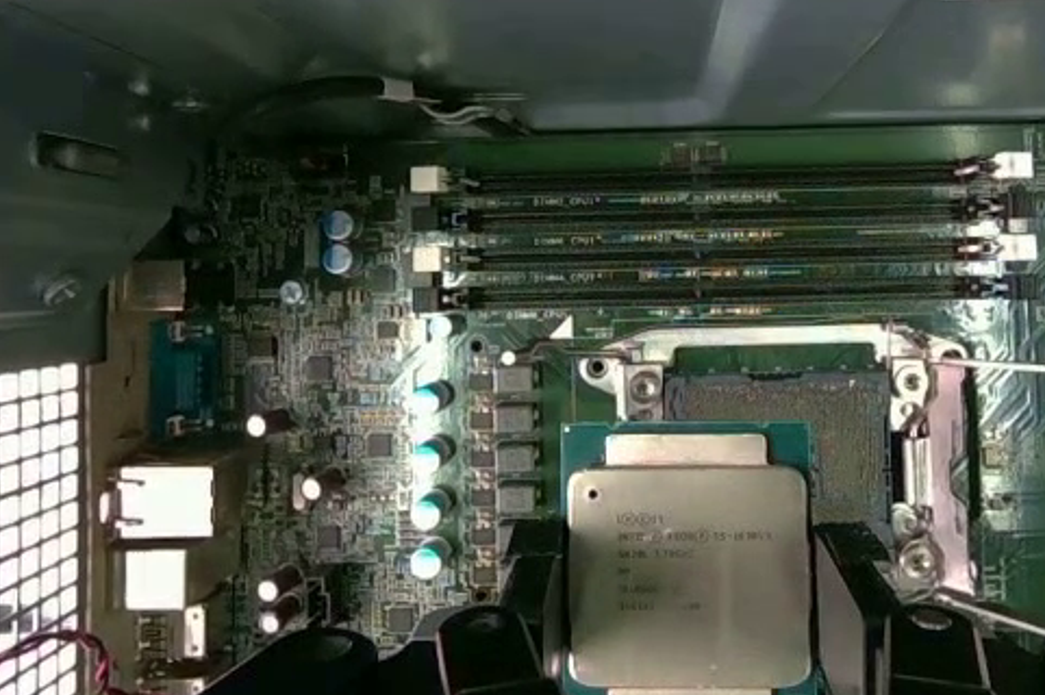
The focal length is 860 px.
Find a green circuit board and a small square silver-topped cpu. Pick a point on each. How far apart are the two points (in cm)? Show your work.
Green circuit board: pixel (828, 226), depth: about 22.9 cm
Small square silver-topped cpu: pixel (689, 574), depth: about 14.9 cm
Gap in the image plane: about 7.3 cm
Depth gap = 22.9 - 14.9 = 8.0 cm
Straight-line distance = sqrt(gap in the image plane^2 + depth gap^2) = sqrt(7.3^2 + 8.0^2) = 10.8 cm
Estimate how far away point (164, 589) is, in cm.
20.1
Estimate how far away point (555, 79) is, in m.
0.186
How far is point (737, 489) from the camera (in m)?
0.151
